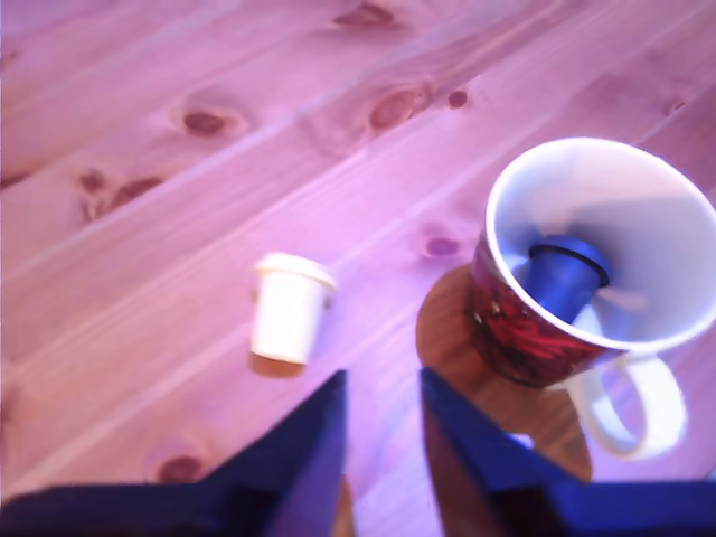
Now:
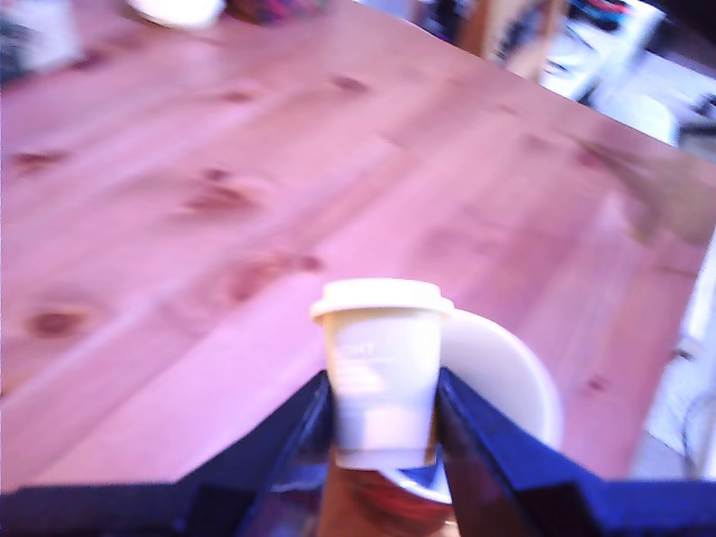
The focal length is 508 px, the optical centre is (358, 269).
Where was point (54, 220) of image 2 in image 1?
[209, 24]
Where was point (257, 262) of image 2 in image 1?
[403, 91]
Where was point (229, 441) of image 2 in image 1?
[357, 259]
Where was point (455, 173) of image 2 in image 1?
[647, 16]
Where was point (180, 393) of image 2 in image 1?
[316, 207]
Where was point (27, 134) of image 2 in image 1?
out of view
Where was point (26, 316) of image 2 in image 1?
[183, 112]
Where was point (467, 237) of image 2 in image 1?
[646, 92]
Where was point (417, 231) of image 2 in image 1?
[587, 77]
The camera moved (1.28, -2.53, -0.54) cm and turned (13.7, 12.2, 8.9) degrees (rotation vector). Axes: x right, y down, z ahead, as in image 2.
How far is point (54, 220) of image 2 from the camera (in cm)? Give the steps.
Match in image 1: (209, 24)
Lens distortion: small
With the camera's turn undone = (209, 24) rotated by (-13.7, -12.2, -8.9) degrees = (71, 179)
Shift in y = 179 − 220 = -41 px
Pixels from centre = 179 − 269 = -90 px
Depth = (focal length × move down − pixels from centre × move ahead) / shift = (508 × (-2.53) − (-90) × (-0.54)) / (-41) = (-1285.24 − 48.6) / (-41) = -1333.84 / (-41) = 32.5 cm
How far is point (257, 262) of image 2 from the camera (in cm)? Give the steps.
Match in image 1: (403, 91)
Lens distortion: small
With the camera's turn undone = (403, 91) rotated by (-13.7, -12.2, -8.9) degrees = (277, 222)
Shift in y = 222 − 262 = -40 px
Pixels from centre = 222 − 269 = -47 px
Depth = (focal length × move down − pixels from centre × move ahead) / shift = (508 × (-2.53) − (-47) × (-0.54)) / (-40) = (-1285.24 − 25.38) / (-40) = -1310.62 / (-40) = 32.8 cm
